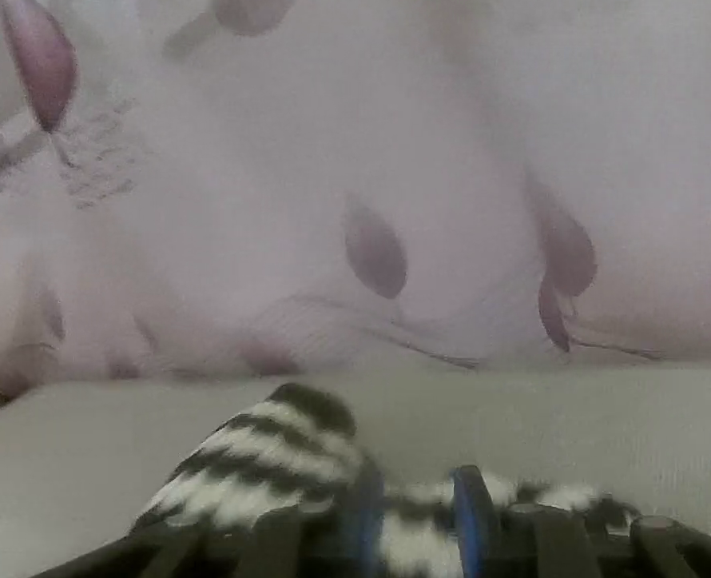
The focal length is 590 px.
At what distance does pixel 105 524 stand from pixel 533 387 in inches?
11.89

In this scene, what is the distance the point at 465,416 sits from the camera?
0.374 meters

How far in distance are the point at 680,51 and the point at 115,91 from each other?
1.433 ft

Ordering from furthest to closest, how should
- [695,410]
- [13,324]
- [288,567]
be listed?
[13,324], [695,410], [288,567]

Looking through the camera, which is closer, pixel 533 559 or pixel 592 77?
pixel 533 559

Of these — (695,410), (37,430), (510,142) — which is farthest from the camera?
(37,430)

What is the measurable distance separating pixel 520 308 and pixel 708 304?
135 millimetres

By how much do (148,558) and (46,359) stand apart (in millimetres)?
801

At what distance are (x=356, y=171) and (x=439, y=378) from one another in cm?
16.5

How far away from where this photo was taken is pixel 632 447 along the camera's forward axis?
28.4 centimetres

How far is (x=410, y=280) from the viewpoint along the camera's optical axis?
457 millimetres

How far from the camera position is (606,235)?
343 millimetres

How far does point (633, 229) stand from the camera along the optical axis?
1.104ft

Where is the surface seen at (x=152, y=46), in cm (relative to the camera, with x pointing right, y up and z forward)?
(-17.5, 20.6, 46.1)

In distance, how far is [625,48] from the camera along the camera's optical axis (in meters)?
0.300

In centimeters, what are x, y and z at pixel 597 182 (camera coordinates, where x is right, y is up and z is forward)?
(14.2, 6.5, 33.2)

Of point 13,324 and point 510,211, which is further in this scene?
point 13,324

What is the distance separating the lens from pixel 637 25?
0.293 metres

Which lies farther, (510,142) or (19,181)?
(19,181)

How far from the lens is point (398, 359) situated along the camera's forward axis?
0.485m

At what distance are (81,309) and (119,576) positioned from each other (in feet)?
2.235

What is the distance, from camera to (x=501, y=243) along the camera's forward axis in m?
0.408

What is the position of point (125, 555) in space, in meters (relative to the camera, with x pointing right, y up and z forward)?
(-0.034, -0.037, 0.075)
